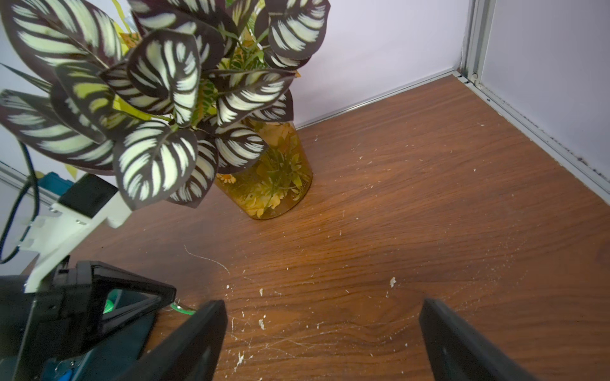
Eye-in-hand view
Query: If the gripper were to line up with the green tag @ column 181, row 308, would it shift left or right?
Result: Left.
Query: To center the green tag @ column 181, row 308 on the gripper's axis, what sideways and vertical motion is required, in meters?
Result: Left: 0.199 m; down: 0.196 m.
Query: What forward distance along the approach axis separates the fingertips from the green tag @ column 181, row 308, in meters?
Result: 0.144 m.
